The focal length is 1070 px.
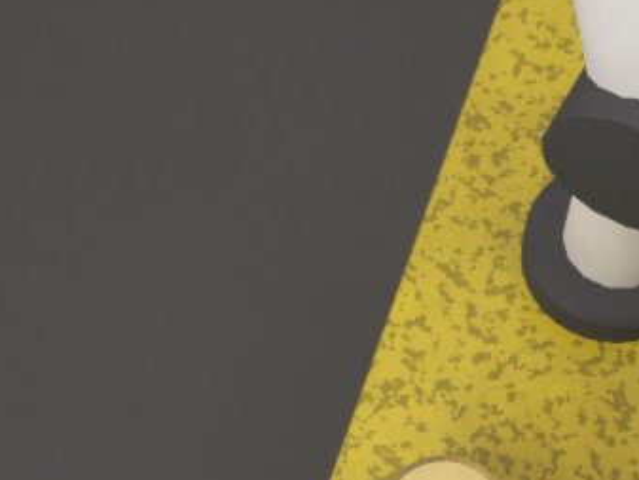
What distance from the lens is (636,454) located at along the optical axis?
0.619 meters

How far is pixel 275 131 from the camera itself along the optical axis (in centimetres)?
161.1

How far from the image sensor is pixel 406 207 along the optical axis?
1.534m

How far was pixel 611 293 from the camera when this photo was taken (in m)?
0.628

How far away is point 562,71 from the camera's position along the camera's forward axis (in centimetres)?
74.0

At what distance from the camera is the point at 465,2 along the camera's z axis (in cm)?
168.1

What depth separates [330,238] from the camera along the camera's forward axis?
1.525 meters
